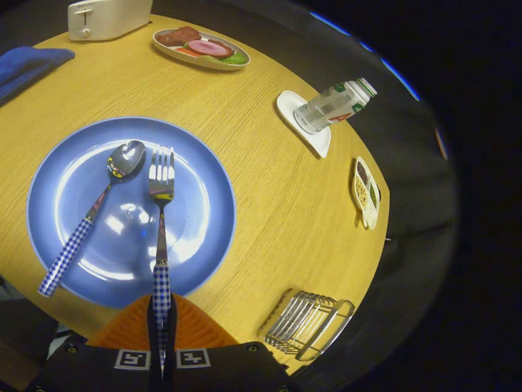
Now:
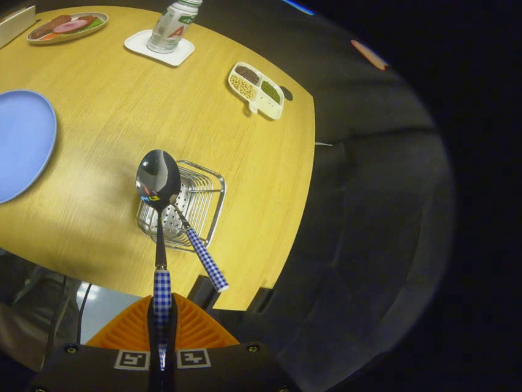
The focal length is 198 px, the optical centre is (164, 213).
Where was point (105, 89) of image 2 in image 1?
[269, 173]
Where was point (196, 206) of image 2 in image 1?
[305, 320]
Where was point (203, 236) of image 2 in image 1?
[296, 343]
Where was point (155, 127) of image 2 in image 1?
[305, 239]
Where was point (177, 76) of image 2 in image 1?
[321, 172]
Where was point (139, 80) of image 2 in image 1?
[297, 170]
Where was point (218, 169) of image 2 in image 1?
[329, 284]
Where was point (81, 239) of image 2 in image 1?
hidden
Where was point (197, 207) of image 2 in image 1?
[305, 321]
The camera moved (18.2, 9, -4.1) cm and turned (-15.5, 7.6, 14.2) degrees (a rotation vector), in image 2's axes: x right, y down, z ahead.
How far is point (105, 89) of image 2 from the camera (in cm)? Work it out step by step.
Match in image 1: (269, 173)
Lens distortion: too large to triangulate
Estimated depth ≈ 25.9 cm
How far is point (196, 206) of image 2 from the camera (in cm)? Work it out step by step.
Match in image 1: (305, 320)
Lens distortion: too large to triangulate
Estimated depth ≈ 32.2 cm
